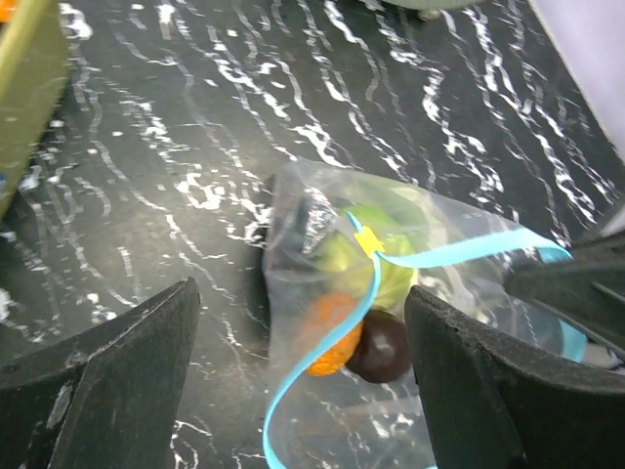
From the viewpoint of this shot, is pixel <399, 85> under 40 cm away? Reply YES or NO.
NO
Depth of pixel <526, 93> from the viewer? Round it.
about 57 cm
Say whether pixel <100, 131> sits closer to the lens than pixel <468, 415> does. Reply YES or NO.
NO
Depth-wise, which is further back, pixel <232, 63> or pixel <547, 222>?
pixel <547, 222>
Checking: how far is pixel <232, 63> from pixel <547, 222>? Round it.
about 44 cm
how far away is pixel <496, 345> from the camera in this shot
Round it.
about 9 cm
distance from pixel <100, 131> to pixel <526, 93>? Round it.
about 52 cm
